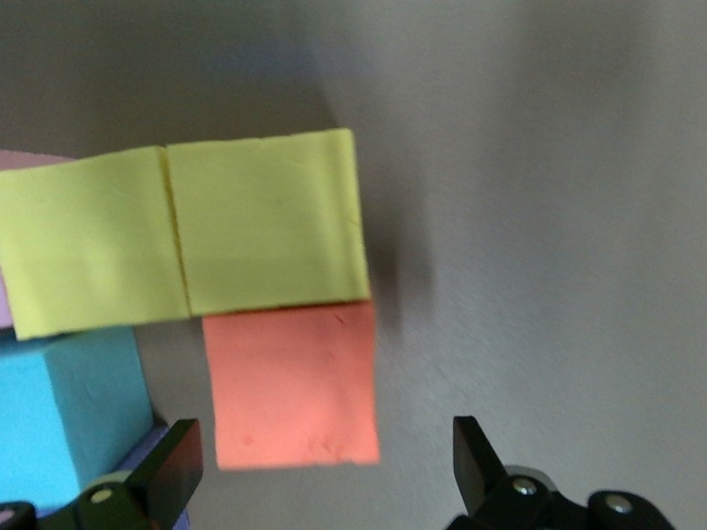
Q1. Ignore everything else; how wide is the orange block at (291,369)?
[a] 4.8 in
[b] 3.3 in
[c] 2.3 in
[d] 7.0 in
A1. [c] 2.3 in

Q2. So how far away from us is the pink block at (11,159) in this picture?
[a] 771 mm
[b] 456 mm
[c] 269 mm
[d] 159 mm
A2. [d] 159 mm

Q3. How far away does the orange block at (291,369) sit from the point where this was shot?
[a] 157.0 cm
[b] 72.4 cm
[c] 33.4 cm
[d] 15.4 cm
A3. [d] 15.4 cm

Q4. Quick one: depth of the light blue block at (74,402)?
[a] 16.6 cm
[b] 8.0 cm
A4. [a] 16.6 cm

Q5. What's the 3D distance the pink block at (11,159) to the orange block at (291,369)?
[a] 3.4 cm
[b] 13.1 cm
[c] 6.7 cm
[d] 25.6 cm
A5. [b] 13.1 cm

